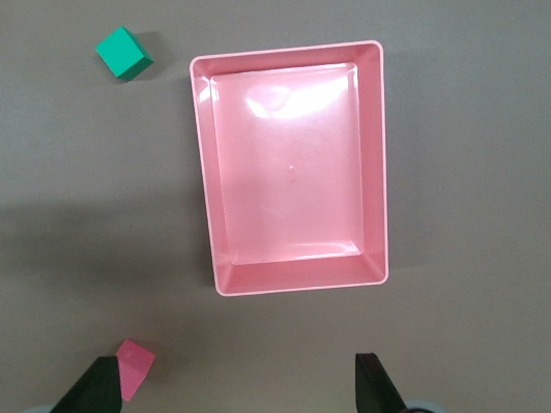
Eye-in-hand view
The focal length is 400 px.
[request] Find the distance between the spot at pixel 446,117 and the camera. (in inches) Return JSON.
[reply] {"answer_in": 23.9}
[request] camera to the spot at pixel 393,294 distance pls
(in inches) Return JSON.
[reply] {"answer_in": 26.2}
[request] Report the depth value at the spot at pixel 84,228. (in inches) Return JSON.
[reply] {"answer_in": 25.1}
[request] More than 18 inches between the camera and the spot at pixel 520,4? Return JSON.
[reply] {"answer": true}
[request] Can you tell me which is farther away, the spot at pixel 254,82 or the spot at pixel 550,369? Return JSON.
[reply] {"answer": "spot at pixel 550,369"}
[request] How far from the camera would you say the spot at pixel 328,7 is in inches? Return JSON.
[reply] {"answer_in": 22.6}
